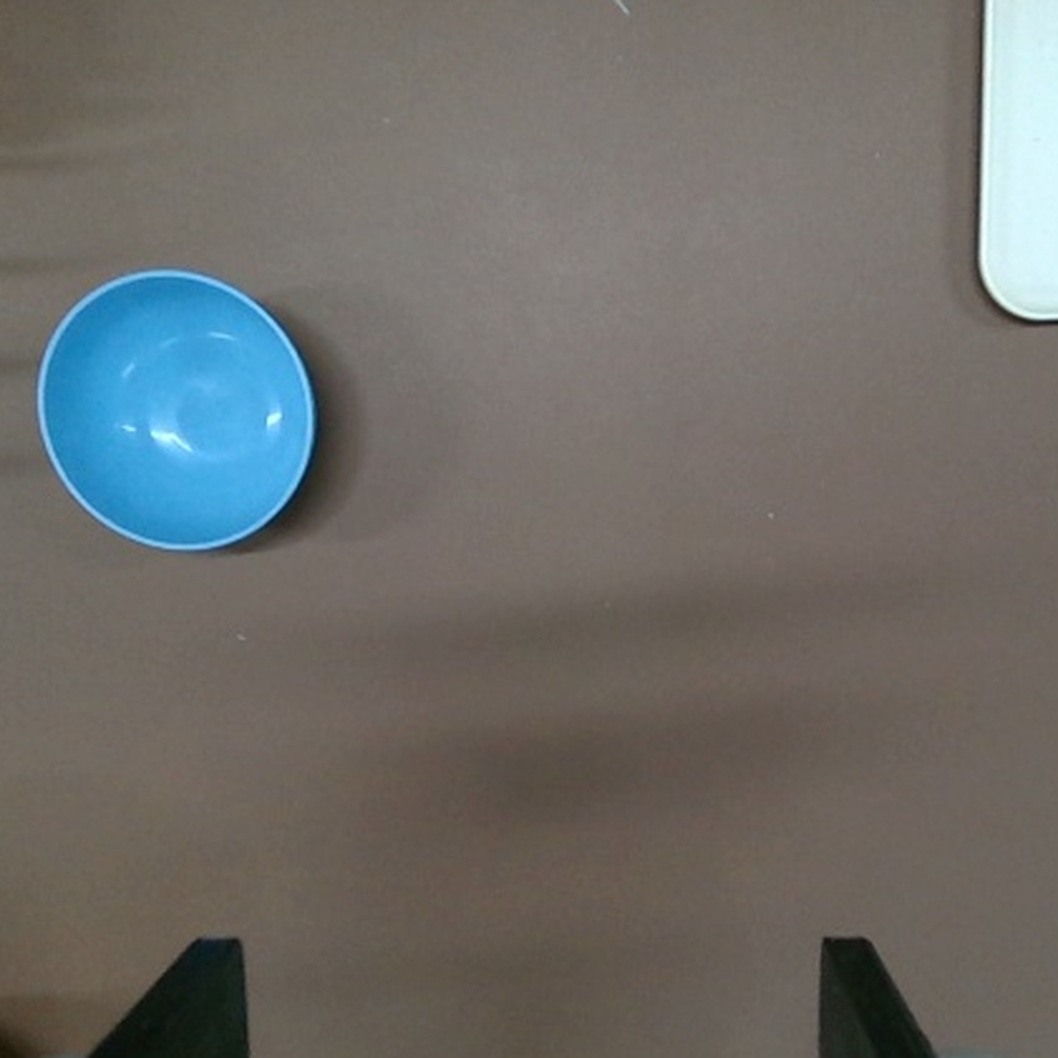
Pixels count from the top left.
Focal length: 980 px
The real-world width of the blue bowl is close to 0.13 m.
